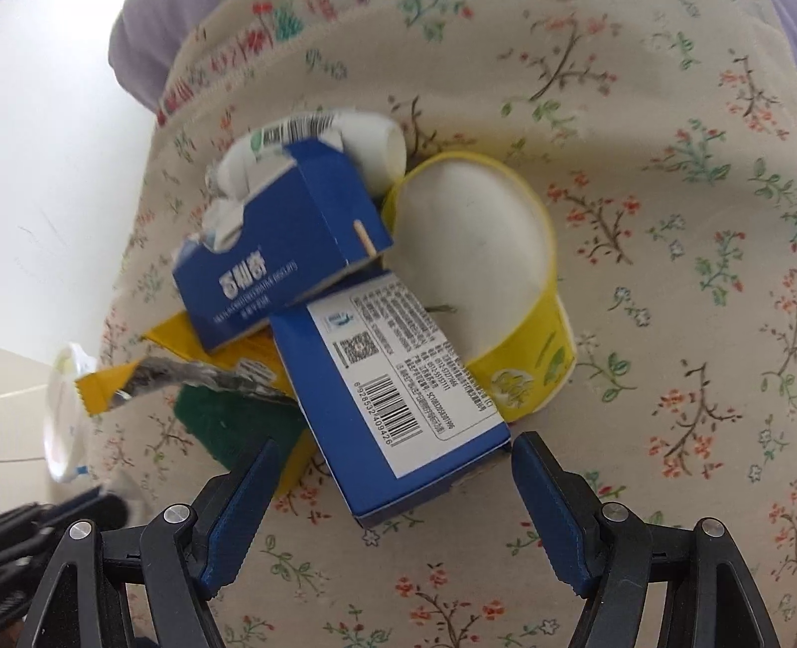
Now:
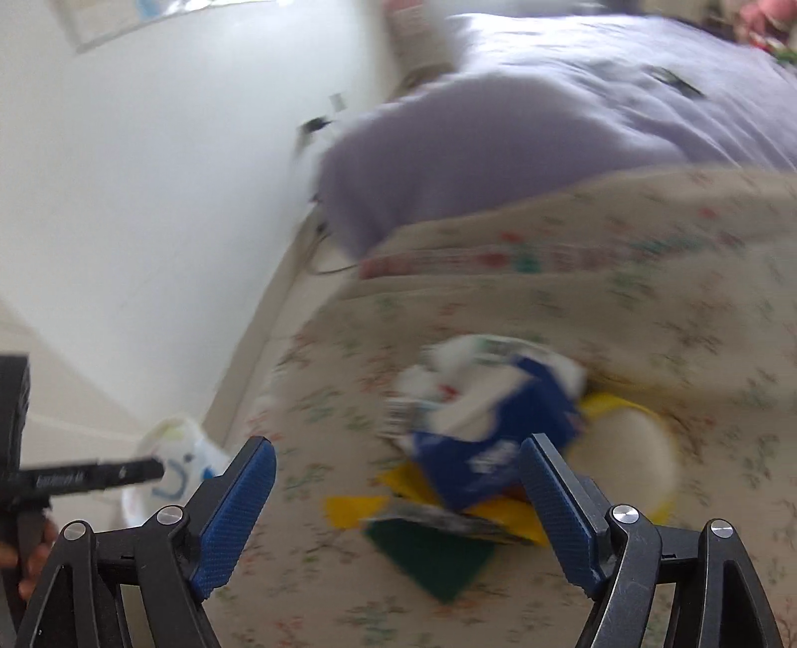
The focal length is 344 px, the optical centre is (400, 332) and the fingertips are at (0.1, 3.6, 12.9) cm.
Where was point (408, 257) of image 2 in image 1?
[185, 81]
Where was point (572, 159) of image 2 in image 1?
out of view
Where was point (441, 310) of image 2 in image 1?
[222, 122]
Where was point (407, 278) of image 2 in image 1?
[190, 103]
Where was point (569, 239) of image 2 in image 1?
out of view
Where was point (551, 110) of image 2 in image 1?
out of view
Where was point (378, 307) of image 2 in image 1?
[179, 148]
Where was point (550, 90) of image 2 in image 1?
out of view
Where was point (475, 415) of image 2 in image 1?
[238, 225]
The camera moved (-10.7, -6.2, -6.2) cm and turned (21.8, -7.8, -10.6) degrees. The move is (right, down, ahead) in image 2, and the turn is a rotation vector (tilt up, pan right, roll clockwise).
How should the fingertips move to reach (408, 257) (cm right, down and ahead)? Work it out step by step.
Match in image 1: (185, 81)
Lens distortion: too large to triangulate
Estimated depth ~ 30.4 cm
Right of the camera = (x - centre x) * depth / focal length = (408 - 400) * 30.4 / 344 = 0.7 cm
Down from the camera = (y - centre y) * depth / focal length = (257 - 332) * 30.4 / 344 = -6.6 cm
From the fingertips = (right, down, depth) - fingertips = (0.7, -6.6, 30.4) - (0.1, 3.6, 12.9) = (0.6, -10.2, 17.5) cm
Between the fingers? no
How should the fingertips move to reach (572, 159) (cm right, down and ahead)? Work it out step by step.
Match in image 1: out of view, so can't triangulate
Estimated depth ~ 20.8 cm
Right of the camera ~ 12.7 cm
Down from the camera ~ -12.8 cm
From the fingertips = (right, down, depth) - fingertips = (12.7, -12.8, 20.8) - (0.1, 3.6, 12.9) = (12.6, -16.4, 7.9) cm
Between the fingers? no
